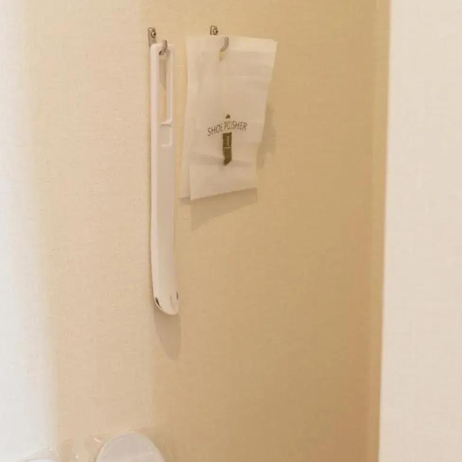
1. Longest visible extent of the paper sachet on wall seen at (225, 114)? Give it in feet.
0.6
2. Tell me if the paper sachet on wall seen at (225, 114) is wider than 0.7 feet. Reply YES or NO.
NO
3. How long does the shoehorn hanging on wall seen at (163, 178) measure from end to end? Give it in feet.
1.0
